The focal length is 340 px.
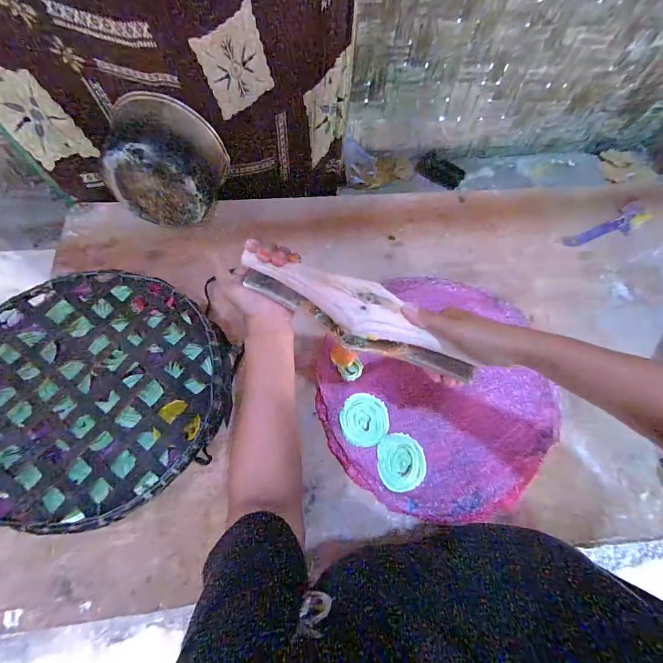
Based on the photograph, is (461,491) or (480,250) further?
(480,250)

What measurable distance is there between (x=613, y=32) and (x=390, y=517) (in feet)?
3.071

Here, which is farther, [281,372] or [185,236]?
[185,236]

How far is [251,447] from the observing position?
0.398 metres

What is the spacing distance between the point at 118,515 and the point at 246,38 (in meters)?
0.653

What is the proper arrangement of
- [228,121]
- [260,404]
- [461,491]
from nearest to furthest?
[260,404] → [461,491] → [228,121]

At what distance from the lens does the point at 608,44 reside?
0.650 meters

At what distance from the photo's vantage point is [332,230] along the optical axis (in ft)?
2.125

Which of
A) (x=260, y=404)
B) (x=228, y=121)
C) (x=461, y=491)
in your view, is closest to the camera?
(x=260, y=404)

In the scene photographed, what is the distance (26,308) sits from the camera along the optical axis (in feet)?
1.668

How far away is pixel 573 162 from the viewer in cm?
87.7

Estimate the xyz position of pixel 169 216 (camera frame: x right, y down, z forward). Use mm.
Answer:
(-283, -202, 598)

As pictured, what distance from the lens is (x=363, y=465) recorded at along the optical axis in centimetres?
48.9

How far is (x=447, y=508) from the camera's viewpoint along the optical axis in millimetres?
475

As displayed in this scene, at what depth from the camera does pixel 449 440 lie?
512mm

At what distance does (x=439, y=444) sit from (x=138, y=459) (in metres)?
0.423

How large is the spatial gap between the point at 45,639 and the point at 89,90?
1.604m

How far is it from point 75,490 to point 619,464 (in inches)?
30.07

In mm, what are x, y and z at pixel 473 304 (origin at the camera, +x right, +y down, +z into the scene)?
(247, -48, 595)

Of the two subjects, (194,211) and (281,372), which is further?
(194,211)

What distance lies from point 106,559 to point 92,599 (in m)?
0.042

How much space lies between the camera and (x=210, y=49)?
47.2cm

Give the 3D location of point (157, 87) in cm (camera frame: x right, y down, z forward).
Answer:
(-26.5, -37.3, 52.1)
